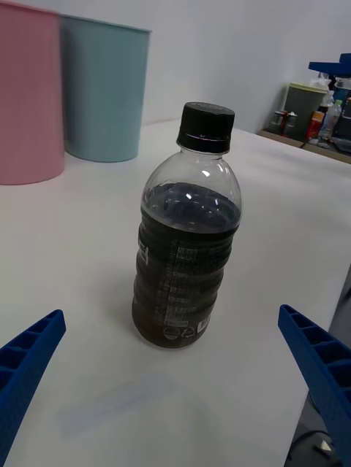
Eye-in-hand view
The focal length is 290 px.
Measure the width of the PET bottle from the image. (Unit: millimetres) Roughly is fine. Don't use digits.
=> sixty-four millimetres
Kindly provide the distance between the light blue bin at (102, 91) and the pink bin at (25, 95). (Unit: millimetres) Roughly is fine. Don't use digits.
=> one hundred forty-three millimetres
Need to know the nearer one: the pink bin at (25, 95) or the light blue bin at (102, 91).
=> the pink bin
